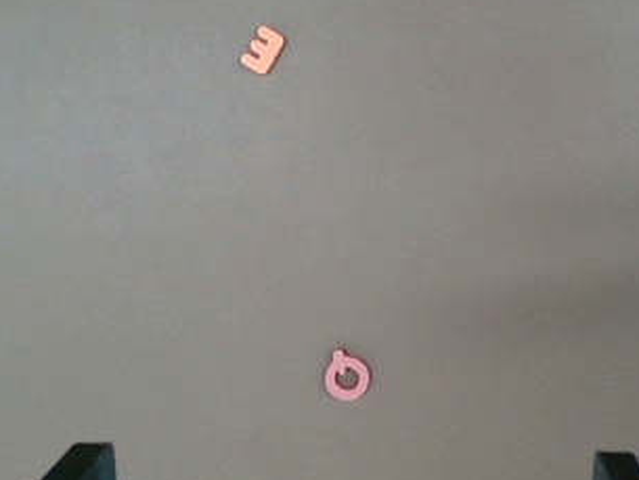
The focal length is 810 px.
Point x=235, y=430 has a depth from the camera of 25 inches.
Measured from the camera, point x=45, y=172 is 25 inches away.
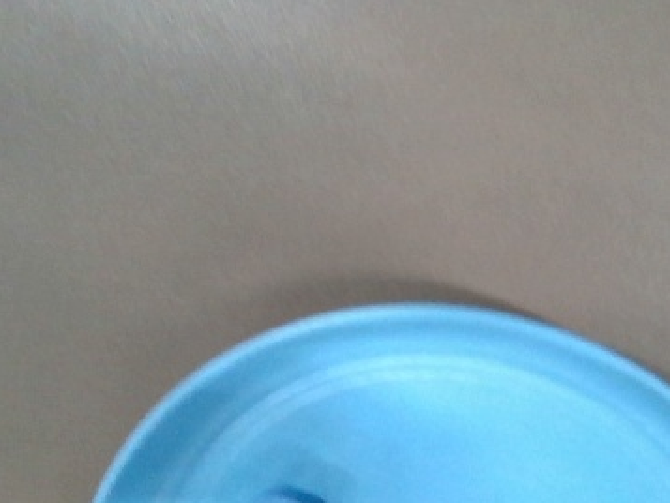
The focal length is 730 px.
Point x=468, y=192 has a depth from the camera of 7 inches.
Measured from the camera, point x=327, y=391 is 7 inches away.
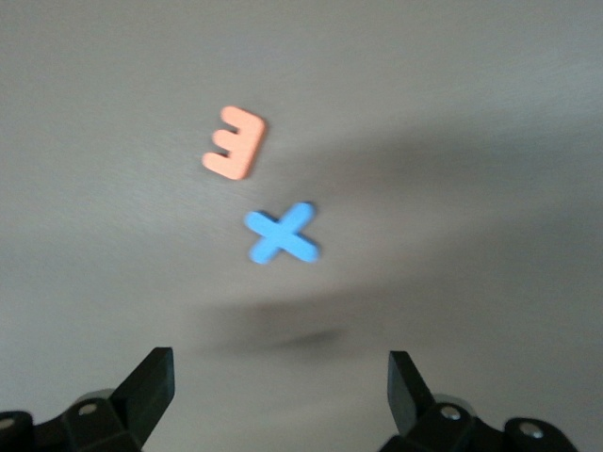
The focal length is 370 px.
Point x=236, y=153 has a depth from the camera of 6 inches.
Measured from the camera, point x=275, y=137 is 6 inches away.
